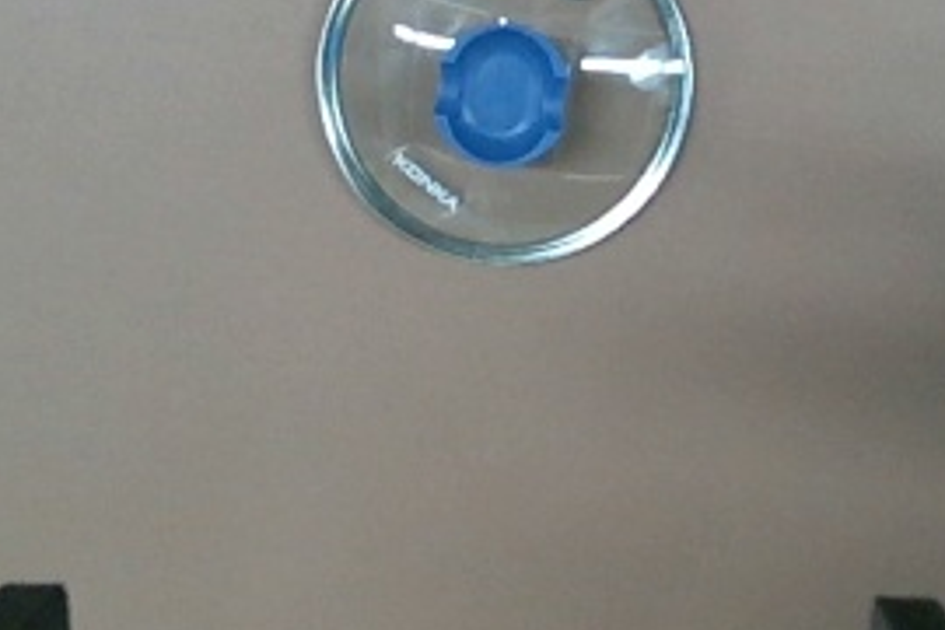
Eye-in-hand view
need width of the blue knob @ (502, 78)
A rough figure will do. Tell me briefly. About 5 cm across.
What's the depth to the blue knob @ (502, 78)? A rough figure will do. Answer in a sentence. It's 58 cm away.
